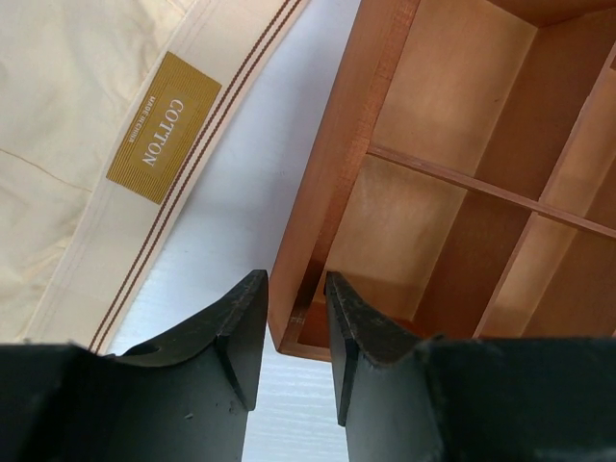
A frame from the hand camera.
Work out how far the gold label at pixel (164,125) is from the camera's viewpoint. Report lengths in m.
0.147 m.

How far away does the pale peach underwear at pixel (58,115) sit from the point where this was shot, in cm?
14.2 cm.

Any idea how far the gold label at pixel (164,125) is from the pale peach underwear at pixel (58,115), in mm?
39 mm.

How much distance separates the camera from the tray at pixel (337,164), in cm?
13.0 cm.

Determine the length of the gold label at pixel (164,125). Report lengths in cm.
5.6 cm.

